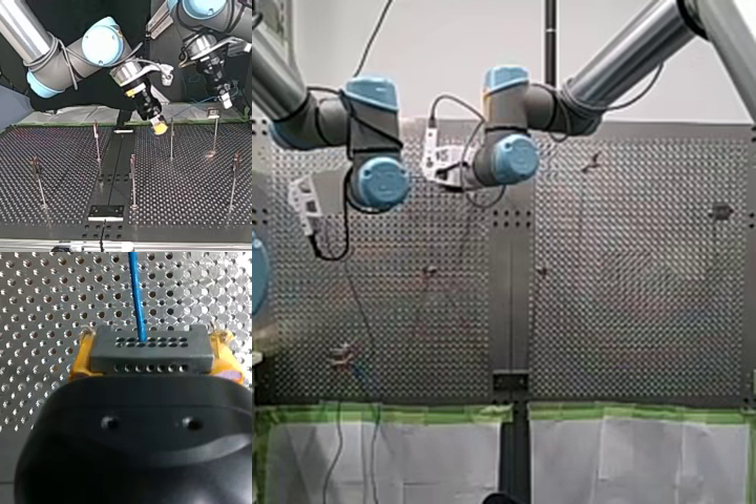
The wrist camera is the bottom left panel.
the dark grey connector at x=149, y=360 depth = 11.6 cm
the dark grey connector at x=149, y=360 to the spot at x=5, y=480 straight line = 35.4 cm
depth to the spot at x=76, y=272 = 36.3 cm
depth of the spot at x=156, y=298 = 36.0 cm
